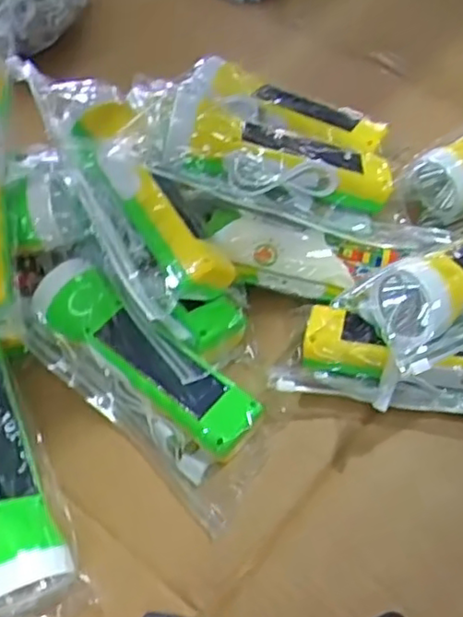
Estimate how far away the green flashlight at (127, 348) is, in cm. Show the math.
Endpoints: (46, 275), (243, 437)
Real size ≈ 16.6 cm
Size in pixels = √((243 − 46)² + (437 − 275)²) = 255 px
Focal length ≈ 660 px
Distance from the camera = focal length × real size / size in pixels = 660 × 16.6 / 255 = 43.0 cm
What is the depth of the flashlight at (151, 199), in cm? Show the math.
Endpoints: (90, 106), (210, 290)
Real size ≈ 14.8 cm
Size in pixels = √((210 − 90)² + (290 − 106)²) = 220 px
Distance from the camera = focal length × real size / size in pixels = 660 × 14.8 / 220 = 44.4 cm
